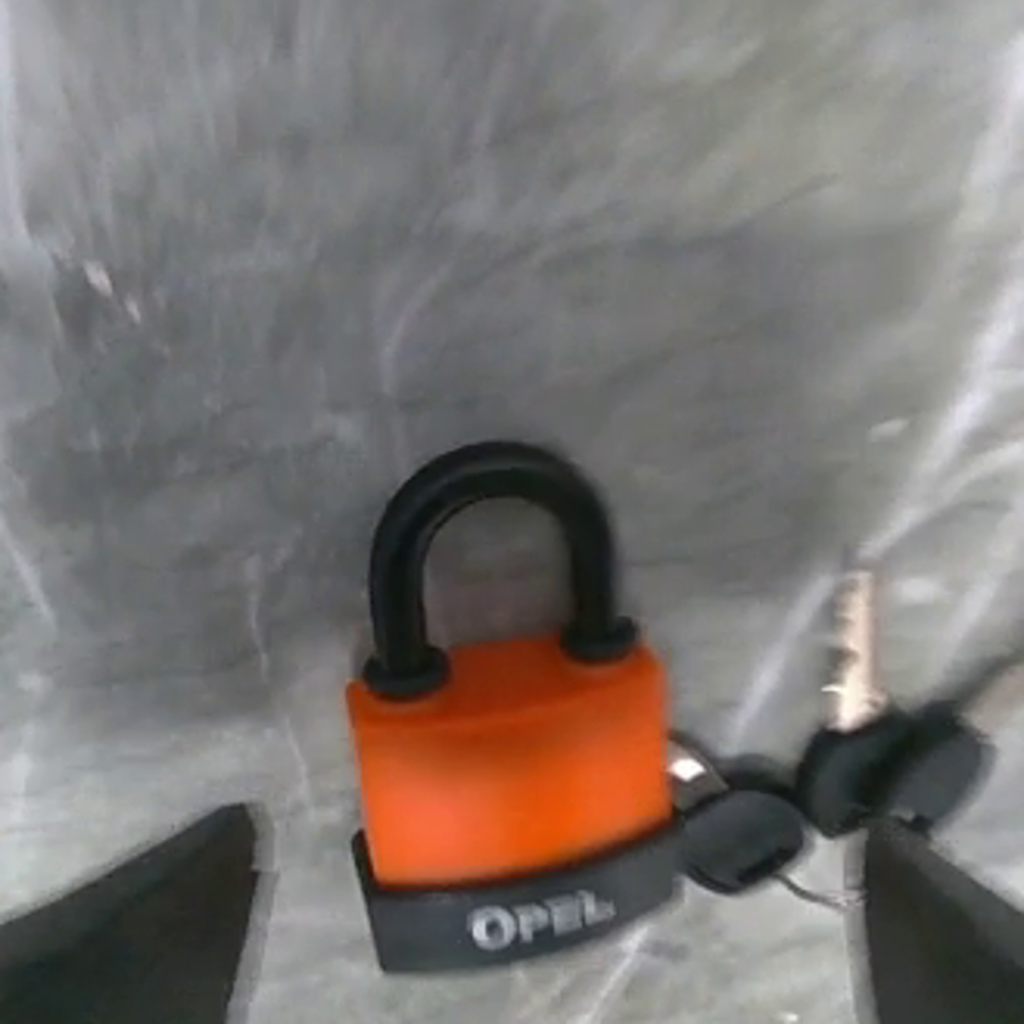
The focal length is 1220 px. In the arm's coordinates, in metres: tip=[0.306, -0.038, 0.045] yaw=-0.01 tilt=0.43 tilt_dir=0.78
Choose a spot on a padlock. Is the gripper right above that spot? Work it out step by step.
Padlock: at (518, 838)
Where the gripper would land: (534, 787)
Error right in the picture ≈ -0.003 m
Error up in the picture ≈ -0.007 m
Picture right, in the arm's axes = (cos(yaw), sin(yaw)) = (cos(-0.01), sin(-0.01)) = (1.000, -0.010)
Picture up, in the arm's axes = (-sin(yaw), cos(yaw)) = (0.010, 1.000)
Move = error right * picture right + error up * picture up = -0.003 * (1.000, -0.010) + (-0.007) * (0.010, 1.000) = (-0.003, -0.007) m
Goal = tip + move = (0.306, -0.038) + (-0.003, -0.007) = (0.303, -0.045) m
Distance to move = sqrt((-0.003)^2 + (-0.007)^2) = 0.008 m
Lined up (within 0.02 m)? 0.008 < 0.02, so yes
